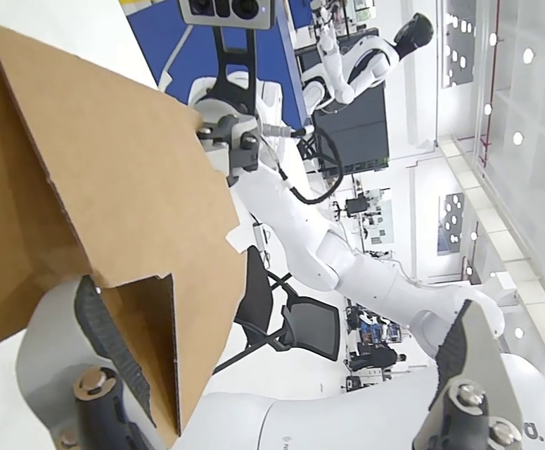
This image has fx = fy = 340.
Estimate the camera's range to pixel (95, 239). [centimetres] Roughly 10.6cm
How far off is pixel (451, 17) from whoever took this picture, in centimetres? Roughly 632.7cm
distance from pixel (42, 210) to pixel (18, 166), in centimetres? Roughly 1.4cm
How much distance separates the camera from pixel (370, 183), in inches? Roughly 281.9in
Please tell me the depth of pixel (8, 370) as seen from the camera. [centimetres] Roughly 33.1cm
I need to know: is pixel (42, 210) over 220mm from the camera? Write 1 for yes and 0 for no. 0
